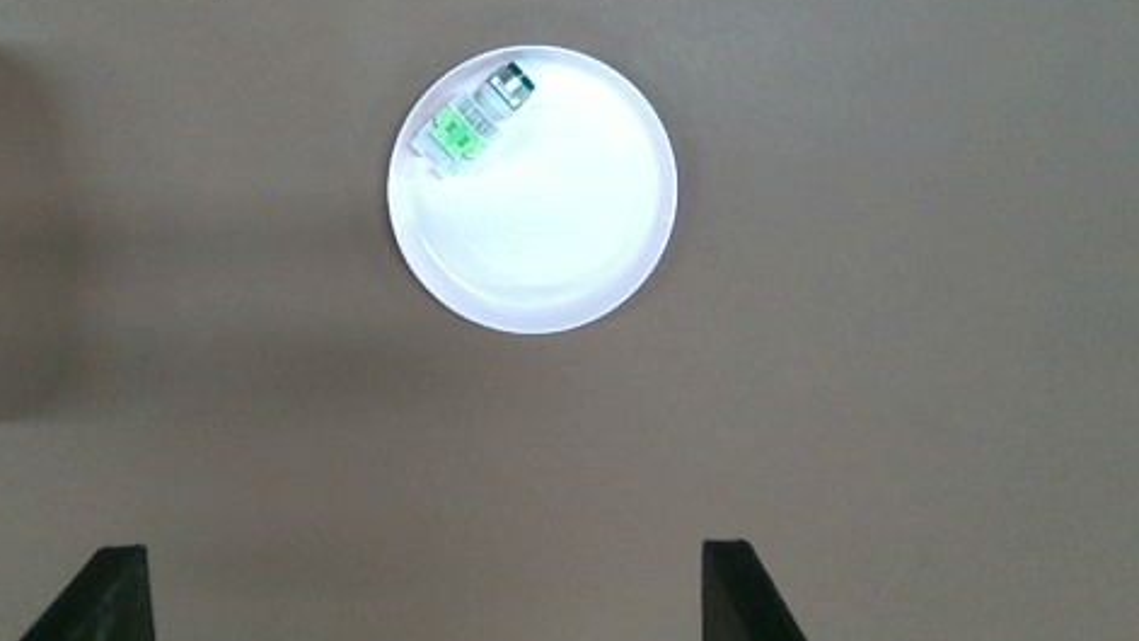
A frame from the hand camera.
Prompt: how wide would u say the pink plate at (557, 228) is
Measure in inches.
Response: 7.3

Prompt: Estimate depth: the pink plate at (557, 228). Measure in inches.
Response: 24.2

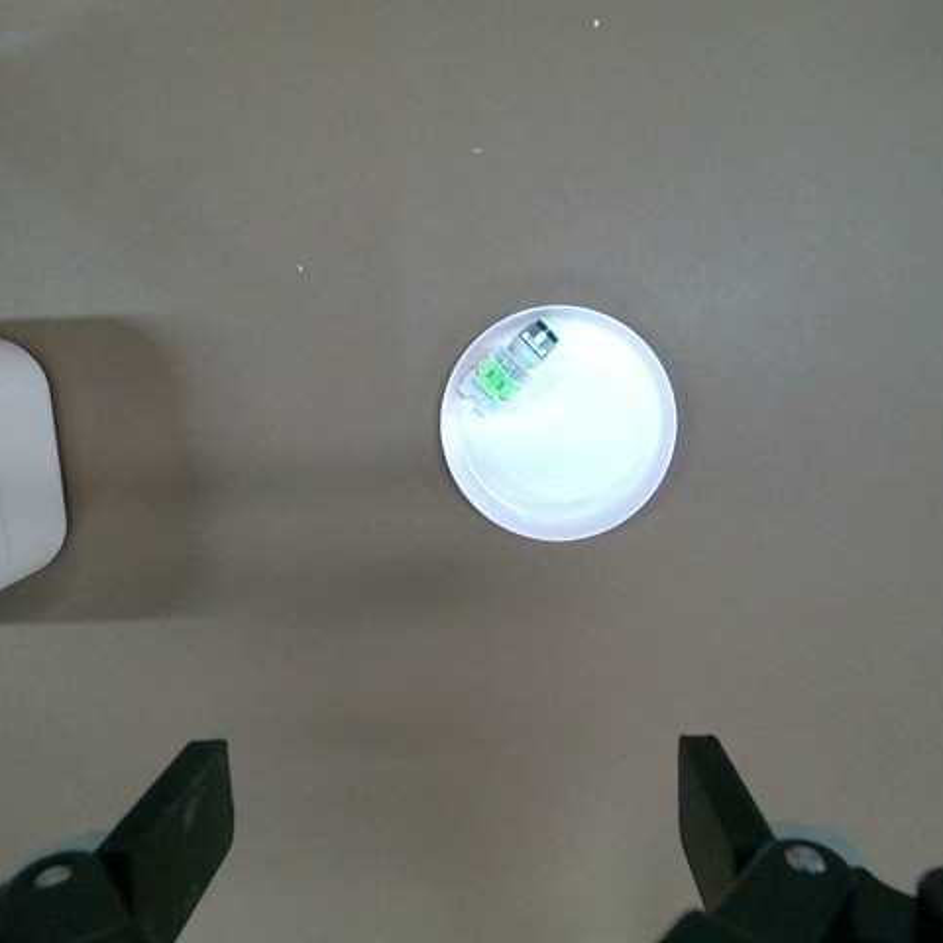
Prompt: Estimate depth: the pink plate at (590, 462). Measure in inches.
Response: 24.1

